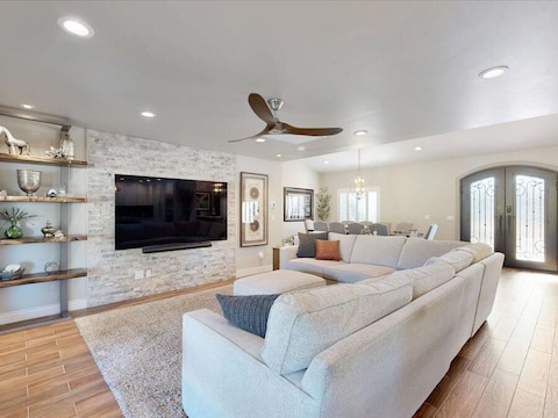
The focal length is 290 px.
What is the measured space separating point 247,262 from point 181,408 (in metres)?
3.90

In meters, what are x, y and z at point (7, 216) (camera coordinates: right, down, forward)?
(-3.07, 0.09, 3.07)

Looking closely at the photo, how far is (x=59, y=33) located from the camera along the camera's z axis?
169 cm

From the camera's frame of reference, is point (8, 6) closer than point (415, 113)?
Yes

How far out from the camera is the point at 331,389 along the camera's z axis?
103 centimetres

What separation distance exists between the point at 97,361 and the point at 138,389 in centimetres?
67

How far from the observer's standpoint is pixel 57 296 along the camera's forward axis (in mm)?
3464

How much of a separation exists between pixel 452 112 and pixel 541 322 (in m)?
2.58

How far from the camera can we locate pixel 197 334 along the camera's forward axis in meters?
1.59

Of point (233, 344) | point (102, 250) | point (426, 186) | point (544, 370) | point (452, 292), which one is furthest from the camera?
point (426, 186)

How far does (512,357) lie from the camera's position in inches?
104

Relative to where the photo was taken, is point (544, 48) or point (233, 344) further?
point (544, 48)

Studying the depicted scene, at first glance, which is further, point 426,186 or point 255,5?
point 426,186

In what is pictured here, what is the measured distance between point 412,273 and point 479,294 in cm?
142

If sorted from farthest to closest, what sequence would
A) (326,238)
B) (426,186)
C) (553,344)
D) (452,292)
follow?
(426,186)
(326,238)
(553,344)
(452,292)

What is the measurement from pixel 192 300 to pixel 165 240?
1011mm

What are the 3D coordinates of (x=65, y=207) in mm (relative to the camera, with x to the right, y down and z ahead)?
(-2719, -22, 3504)

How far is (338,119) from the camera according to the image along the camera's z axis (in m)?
3.40

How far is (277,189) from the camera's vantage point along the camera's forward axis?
641cm

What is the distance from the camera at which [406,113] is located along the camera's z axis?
327cm

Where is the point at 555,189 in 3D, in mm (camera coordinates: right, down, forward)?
(5442, -380, 6043)

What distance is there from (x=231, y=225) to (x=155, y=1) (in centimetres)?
422

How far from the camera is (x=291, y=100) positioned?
281 cm
